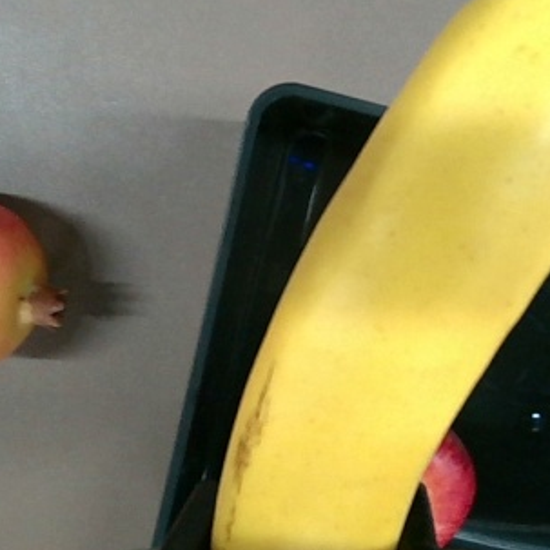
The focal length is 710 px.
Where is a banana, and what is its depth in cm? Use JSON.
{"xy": [481, 173], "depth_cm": 10.3}
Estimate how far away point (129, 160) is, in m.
0.319
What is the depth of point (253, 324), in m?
0.332
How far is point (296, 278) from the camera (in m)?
0.119
